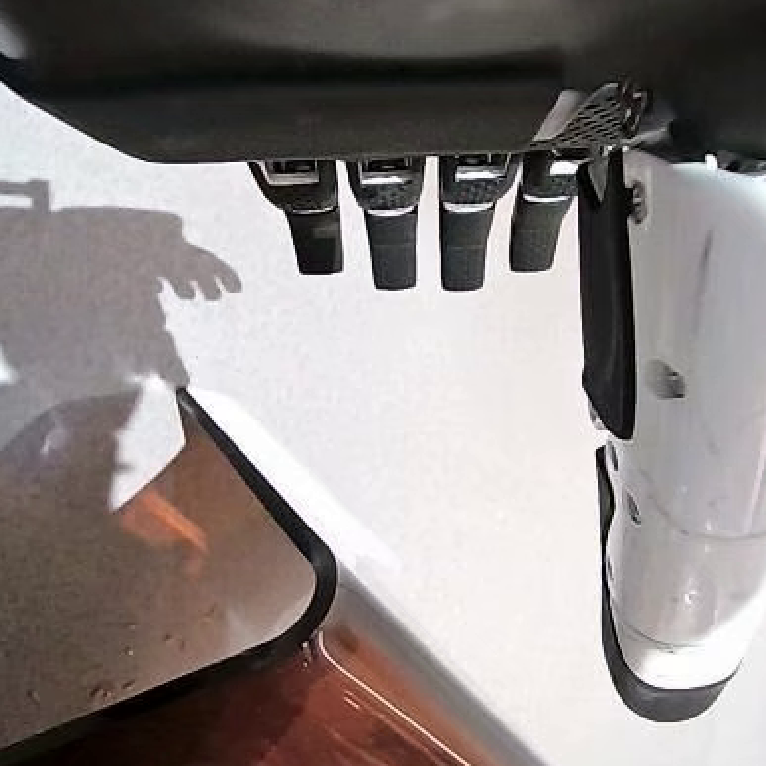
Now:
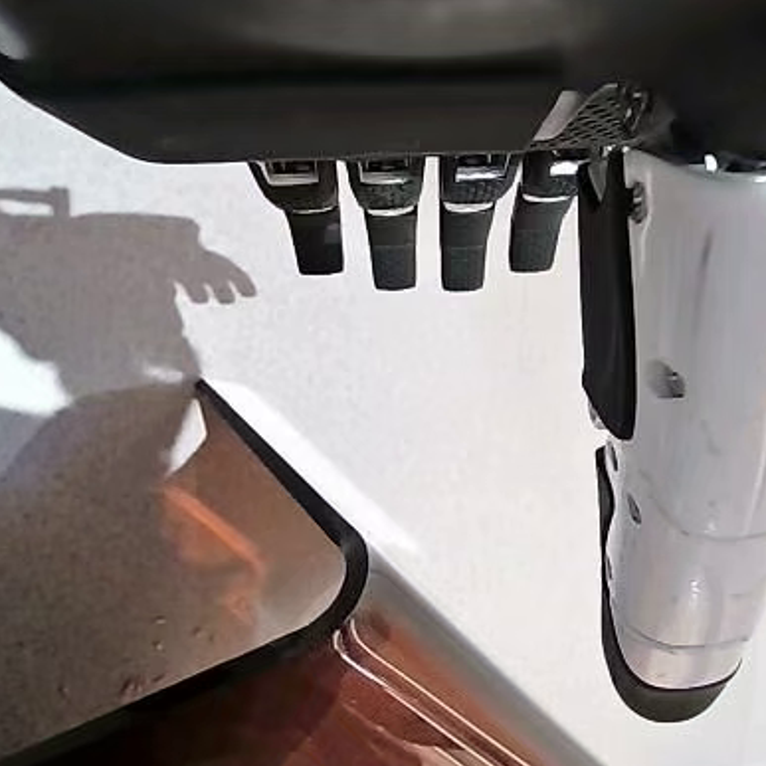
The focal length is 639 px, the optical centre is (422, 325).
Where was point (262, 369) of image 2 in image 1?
[243, 378]
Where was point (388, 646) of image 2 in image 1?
[355, 660]
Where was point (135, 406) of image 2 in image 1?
[115, 412]
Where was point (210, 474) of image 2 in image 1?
[188, 482]
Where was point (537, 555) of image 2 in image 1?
[509, 569]
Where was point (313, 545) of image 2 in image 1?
[285, 557]
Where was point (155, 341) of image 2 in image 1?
[138, 347]
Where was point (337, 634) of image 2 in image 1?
[304, 646]
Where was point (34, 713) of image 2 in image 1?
[2, 716]
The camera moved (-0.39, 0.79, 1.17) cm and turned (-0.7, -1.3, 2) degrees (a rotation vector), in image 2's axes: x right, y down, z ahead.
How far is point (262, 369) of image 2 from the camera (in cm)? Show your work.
Match in image 1: (243, 378)
Lens distortion: small
Without the rotation = (243, 378) rotated by (0.7, 1.3, -2) degrees = (261, 376)
Parallax in y = 376 − 369 = 7 px, too small to triangulate
Estimated depth ≈ 57.8 cm
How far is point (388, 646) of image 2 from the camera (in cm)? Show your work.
Match in image 1: (355, 660)
Lens distortion: small
Without the rotation = (355, 660) rotated by (0.7, 1.3, -2) degrees = (381, 651)
Parallax in x = 381 − 388 = -7 px, too small to triangulate
Estimated depth ≈ 23.6 cm
